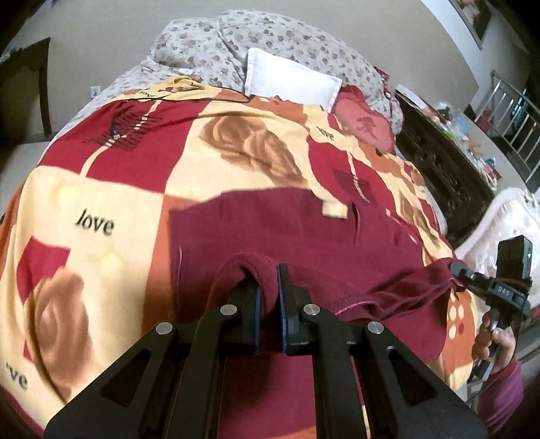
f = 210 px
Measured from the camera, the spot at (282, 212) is 0.246 m away.
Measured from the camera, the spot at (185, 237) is 0.178 m away.
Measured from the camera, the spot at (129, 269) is 0.169 m away.
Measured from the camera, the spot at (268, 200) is 0.242 m away.
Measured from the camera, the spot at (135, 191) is 0.206 m away.
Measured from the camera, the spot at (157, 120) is 0.312 m away.
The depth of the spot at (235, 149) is 0.314 m.
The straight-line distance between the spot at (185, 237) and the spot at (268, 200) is 0.107 m.
